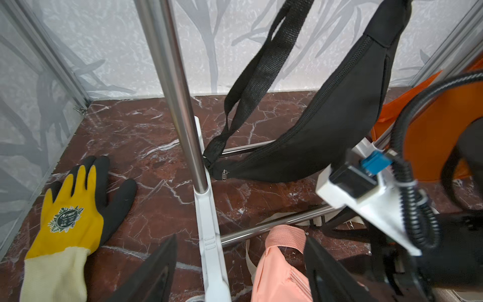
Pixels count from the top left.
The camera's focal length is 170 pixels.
Q1. Which side of the photo is the yellow-and-black glove near [79, 221] on, right or left?
A1. left

Q2. Which half of the photo should I crop off to remove the yellow-and-black glove near [79, 221], right or left?
A2. left

